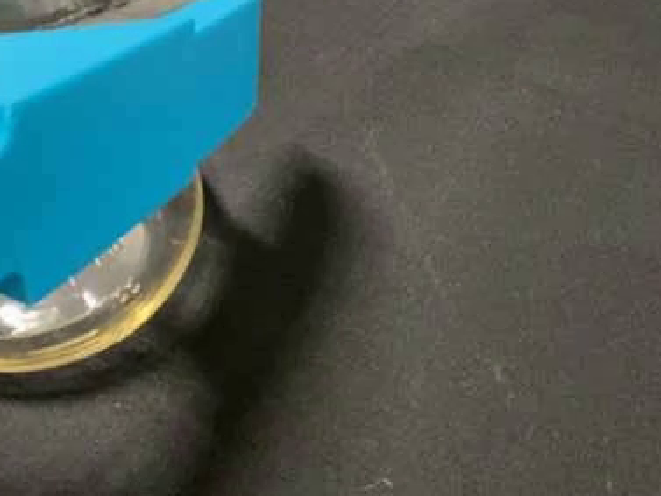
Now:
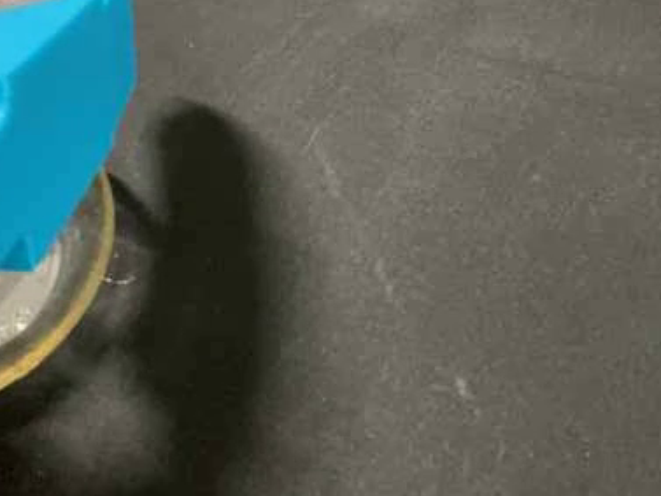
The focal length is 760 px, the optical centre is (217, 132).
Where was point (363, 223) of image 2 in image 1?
[415, 221]
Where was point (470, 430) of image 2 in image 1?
[505, 409]
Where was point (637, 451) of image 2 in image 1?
[648, 441]
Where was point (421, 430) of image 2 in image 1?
[462, 405]
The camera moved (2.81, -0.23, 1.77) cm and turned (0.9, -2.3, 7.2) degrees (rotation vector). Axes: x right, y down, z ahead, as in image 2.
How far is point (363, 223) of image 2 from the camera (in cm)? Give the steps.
In image 1: (415, 221)
Lens distortion: small
Without the rotation = (415, 221) rotated by (-0.9, 2.3, -7.2) degrees = (459, 206)
Shift in x = 459 - 363 = 96 px
Pixels from centre = 459 - 217 = 242 px
Depth = (focal length · move right - pixels from centre · move ahead) / shift = (760 · 2.81 - 242 · 1.77) / 96 = (2135.6 - 428.34) / 96 = 1707.26 / 96 = 17.8 cm
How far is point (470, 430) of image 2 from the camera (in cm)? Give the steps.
In image 1: (505, 409)
Lens distortion: small
Without the rotation = (505, 409) rotated by (-0.9, 2.3, -7.2) degrees = (576, 386)
Shift in x = 576 - 470 = 106 px
Pixels from centre = 576 - 217 = 359 px
Depth = (focal length · move right - pixels from centre · move ahead) / shift = (760 · 2.81 - 359 · 1.77) / 106 = (2135.6 - 635.43) / 106 = 1500.17 / 106 = 14.2 cm
